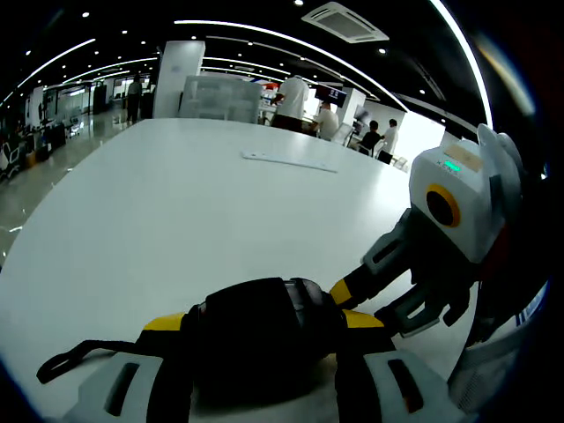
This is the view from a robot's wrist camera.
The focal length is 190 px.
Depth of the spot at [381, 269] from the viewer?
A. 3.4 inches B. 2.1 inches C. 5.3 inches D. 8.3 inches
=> C
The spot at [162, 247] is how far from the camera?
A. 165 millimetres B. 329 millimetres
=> A
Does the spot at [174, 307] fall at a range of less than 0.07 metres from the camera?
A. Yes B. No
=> B
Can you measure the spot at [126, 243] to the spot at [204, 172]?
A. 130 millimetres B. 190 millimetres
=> B
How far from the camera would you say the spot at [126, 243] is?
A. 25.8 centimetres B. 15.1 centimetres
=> B
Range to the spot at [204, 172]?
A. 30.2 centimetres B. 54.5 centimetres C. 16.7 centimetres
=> A
